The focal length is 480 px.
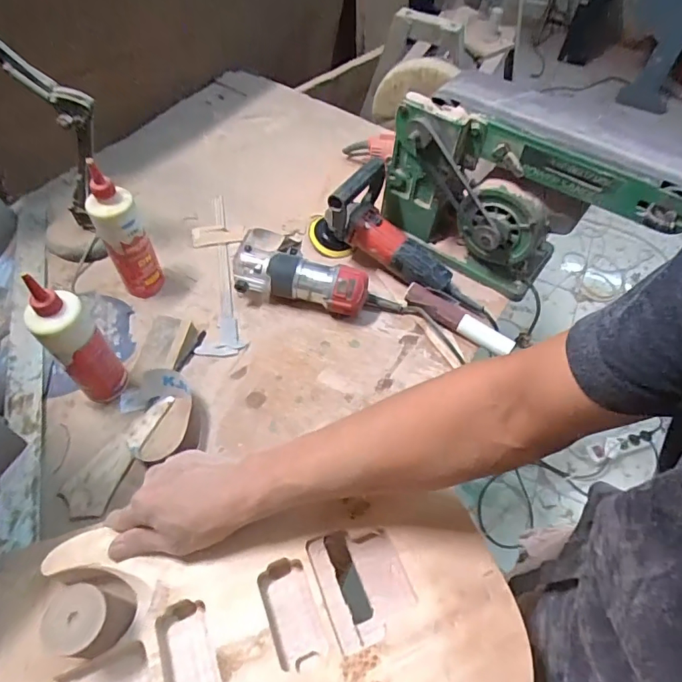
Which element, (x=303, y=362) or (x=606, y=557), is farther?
(x=303, y=362)

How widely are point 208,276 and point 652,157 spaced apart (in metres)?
0.685

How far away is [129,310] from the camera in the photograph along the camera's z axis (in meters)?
0.781

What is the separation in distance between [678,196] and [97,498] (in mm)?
832

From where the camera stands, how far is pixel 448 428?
1.180 feet

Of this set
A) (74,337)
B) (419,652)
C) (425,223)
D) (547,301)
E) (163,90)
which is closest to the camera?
(419,652)

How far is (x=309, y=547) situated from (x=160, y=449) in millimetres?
311

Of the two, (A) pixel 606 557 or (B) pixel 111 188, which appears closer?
(A) pixel 606 557

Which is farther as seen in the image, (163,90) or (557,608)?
(163,90)

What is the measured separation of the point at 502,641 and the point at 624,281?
1839mm

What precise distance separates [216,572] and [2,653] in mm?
200

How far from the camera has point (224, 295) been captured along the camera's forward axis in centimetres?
80.3

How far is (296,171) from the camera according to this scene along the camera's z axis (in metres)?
1.055

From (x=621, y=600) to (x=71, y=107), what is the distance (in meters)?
0.803

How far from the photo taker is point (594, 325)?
0.289 metres

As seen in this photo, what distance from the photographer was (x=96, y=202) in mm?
656

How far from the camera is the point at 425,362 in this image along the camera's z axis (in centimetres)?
75.9

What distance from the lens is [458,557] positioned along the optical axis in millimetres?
437

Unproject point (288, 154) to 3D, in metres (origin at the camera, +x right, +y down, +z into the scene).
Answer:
(-0.115, -0.408, 1.053)

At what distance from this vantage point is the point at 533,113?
27.19 inches

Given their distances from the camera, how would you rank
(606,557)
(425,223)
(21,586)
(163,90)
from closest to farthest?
(606,557)
(21,586)
(425,223)
(163,90)

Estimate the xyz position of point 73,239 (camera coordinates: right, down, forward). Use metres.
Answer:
(-0.451, -0.171, 0.810)

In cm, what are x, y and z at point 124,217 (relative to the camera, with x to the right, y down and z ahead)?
(-30.6, -17.5, 68.1)
